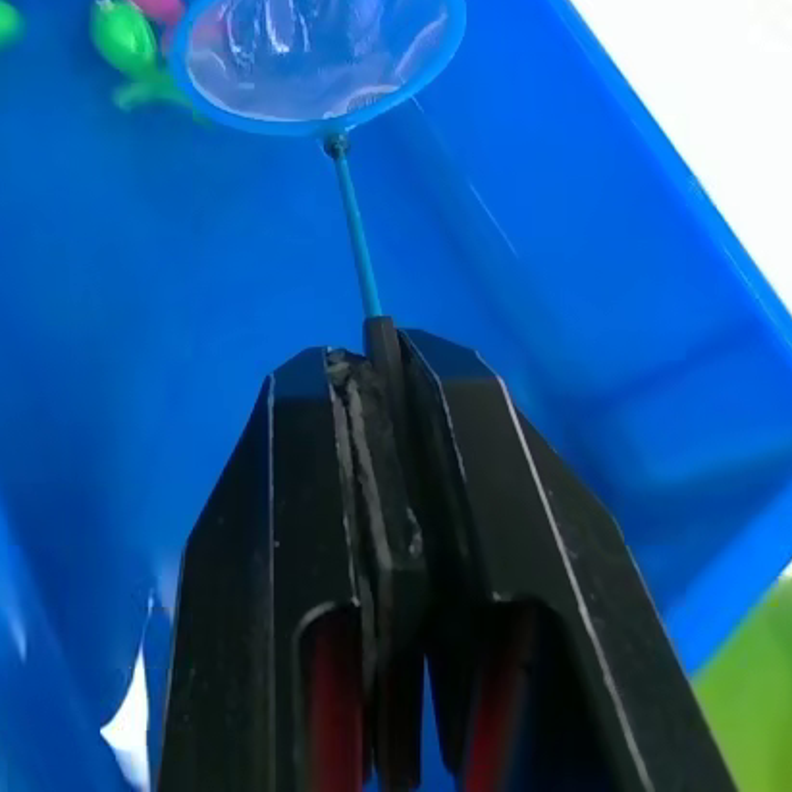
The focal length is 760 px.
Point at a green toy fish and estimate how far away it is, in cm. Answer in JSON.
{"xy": [120, 31], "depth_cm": 20.1}
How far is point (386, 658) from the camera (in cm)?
6.3
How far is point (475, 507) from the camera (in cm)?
6.1
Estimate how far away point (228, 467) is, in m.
0.07
